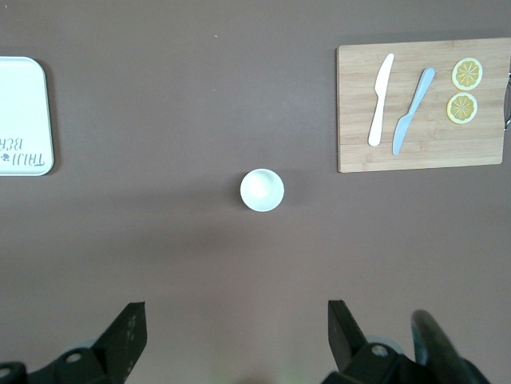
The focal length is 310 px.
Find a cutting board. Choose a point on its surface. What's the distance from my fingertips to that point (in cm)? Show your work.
Where the fingertips would meet: pixel (237, 306), depth ≈ 16.4 cm
Cutting board: pixel (435, 143), depth ≈ 61.8 cm
Forward = object depth - fingertip depth = 61.8 - 16.4 = 45.4 cm
Right of the fingertips ≈ 36.9 cm
Down from the fingertips ≈ -16.0 cm
Total distance = √(forward² + right² + down²) = √(45.4² + 36.9² + (-16.0)²) = 60.7 cm
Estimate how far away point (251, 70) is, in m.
0.592
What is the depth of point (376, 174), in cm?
63.0
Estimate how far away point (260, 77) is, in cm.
59.5
